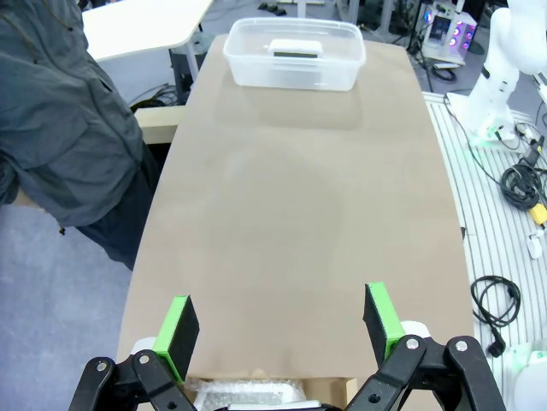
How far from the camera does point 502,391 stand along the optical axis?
0.473 metres

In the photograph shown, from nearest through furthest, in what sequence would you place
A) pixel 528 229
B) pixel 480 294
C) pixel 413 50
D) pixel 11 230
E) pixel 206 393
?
pixel 206 393, pixel 480 294, pixel 528 229, pixel 11 230, pixel 413 50

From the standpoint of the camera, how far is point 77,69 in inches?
18.91

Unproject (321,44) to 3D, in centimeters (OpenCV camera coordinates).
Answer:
(12.7, -46.1, 77.4)

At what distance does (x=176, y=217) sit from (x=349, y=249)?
1.036 ft

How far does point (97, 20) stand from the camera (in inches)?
41.39

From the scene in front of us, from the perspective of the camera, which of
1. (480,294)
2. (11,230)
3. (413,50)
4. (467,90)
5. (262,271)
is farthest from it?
(413,50)

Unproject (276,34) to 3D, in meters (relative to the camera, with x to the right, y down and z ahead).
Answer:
(0.001, -0.482, 0.763)

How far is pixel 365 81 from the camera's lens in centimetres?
73.9

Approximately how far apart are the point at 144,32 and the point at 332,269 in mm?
1026

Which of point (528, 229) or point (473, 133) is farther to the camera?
point (473, 133)

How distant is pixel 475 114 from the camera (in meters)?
0.791

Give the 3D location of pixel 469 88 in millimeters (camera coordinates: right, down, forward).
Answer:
(1634, -1026, 2126)

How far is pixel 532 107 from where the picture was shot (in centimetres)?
197.8

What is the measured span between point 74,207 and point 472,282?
92.4 centimetres

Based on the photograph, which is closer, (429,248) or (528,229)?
(429,248)

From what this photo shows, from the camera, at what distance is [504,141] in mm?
799

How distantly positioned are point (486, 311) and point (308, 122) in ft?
1.902

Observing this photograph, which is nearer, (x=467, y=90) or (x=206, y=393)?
(x=206, y=393)

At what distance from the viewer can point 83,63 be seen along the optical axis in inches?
19.43

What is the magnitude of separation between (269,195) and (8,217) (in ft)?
7.182

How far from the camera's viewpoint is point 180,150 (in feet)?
2.073

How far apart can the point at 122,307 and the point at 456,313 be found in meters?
1.442
